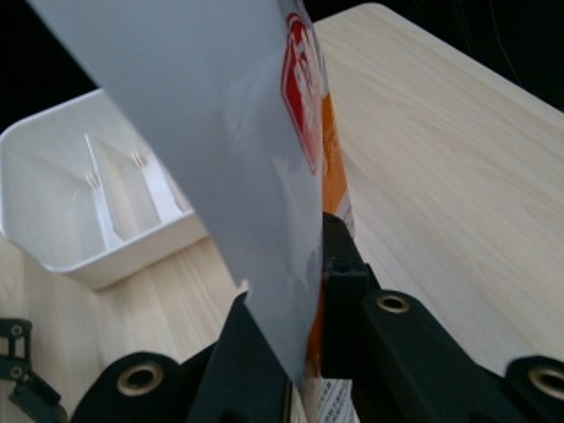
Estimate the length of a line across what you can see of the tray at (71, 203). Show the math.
True size ≈ 16.1 cm
Edge pixels: (43, 111), (125, 275)
Size in pixels = √((125 − 43)² + (275 − 111)²) = 183 px
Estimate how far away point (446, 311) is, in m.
0.273
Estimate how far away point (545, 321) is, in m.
0.258
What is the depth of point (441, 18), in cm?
122.9
